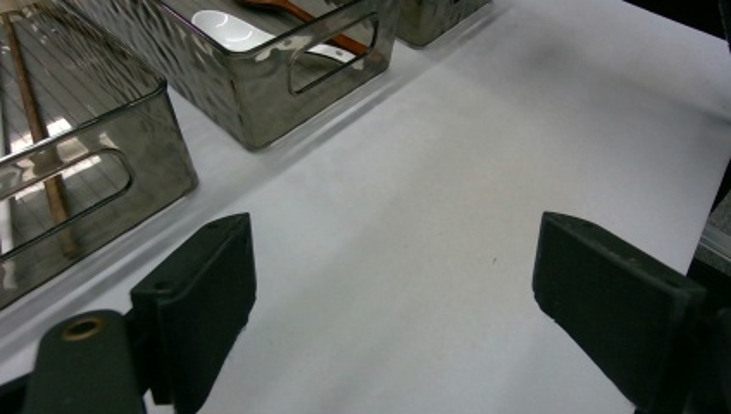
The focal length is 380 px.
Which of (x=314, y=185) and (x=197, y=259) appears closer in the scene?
(x=197, y=259)

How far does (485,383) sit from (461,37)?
312 mm

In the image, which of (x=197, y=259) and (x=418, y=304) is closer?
(x=197, y=259)

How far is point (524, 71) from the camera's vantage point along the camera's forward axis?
1.131 ft

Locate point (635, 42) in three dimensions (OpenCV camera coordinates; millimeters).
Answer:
(290, -177, 398)

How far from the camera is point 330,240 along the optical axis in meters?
0.226

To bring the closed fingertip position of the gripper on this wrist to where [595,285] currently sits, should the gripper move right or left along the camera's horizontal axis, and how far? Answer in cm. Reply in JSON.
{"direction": "right", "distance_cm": 3.8}

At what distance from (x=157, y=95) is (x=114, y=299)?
0.350ft

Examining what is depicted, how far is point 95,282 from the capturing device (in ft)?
0.642

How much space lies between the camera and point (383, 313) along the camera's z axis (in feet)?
0.671

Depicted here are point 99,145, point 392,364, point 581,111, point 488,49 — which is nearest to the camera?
point 99,145

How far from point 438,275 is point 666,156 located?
232mm

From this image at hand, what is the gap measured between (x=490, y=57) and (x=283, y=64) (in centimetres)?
21.9

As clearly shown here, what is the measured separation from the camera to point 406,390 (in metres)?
0.184

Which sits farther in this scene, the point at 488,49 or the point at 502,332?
the point at 488,49

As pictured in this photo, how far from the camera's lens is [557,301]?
0.291 ft

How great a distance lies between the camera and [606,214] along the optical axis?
0.260 meters

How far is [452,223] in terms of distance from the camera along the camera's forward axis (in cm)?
24.2

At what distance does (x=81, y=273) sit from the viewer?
0.647 ft

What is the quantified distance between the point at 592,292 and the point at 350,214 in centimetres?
17.0

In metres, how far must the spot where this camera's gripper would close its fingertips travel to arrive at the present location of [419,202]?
0.138

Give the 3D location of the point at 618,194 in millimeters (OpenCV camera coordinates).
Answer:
(185, -10, 272)

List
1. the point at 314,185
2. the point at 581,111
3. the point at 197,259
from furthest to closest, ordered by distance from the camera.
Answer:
the point at 581,111 > the point at 314,185 > the point at 197,259

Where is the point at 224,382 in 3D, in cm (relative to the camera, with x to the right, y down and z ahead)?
(-6.7, 8.3, 17.7)

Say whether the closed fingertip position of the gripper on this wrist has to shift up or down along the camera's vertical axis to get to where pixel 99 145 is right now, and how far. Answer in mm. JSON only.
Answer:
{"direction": "up", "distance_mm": 35}

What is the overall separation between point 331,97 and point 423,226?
0.122 meters

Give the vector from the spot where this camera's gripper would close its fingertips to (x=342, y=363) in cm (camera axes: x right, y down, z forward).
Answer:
(-2.1, 7.1, 7.4)
